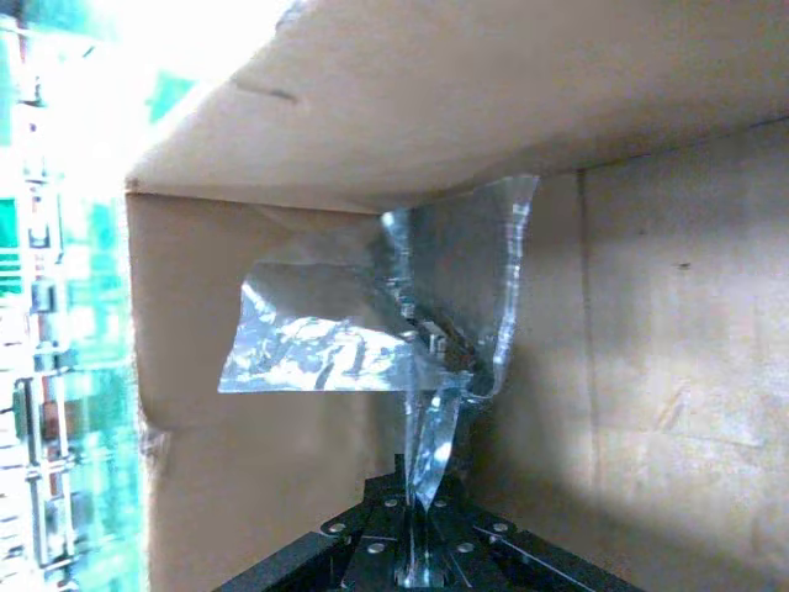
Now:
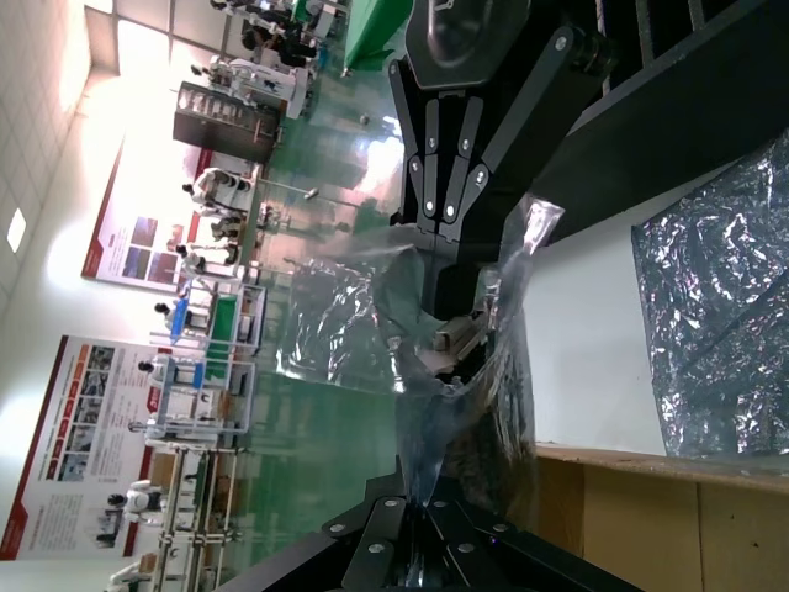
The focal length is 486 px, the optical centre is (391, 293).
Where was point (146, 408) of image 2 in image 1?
out of view
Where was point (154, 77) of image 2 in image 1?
out of view
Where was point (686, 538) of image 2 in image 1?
[563, 291]
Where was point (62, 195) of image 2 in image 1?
out of view
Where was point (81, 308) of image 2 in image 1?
out of view
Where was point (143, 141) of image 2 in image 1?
out of view
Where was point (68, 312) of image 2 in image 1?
out of view
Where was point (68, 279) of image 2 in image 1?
out of view
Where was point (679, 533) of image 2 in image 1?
[552, 286]
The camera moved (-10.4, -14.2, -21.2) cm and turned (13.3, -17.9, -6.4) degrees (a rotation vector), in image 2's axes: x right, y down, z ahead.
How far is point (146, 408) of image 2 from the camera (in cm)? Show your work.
In image 1: out of view, so can't triangulate
Depth by eye ~ 602.3 cm
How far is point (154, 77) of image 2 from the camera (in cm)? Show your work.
In image 1: out of view, so can't triangulate
Depth by eye ~ 703.6 cm
